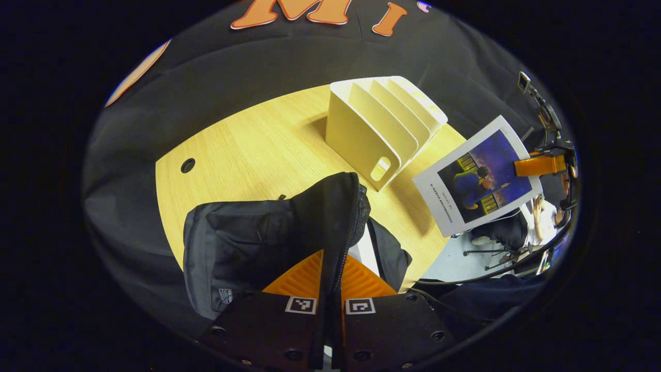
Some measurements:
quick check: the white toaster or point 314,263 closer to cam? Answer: no white toaster in view
Estimate the distance from the camera to the black schoolbag. Answer: 26 centimeters
Of point 209,143 and point 428,180, which has the smaller depth? Answer: point 428,180
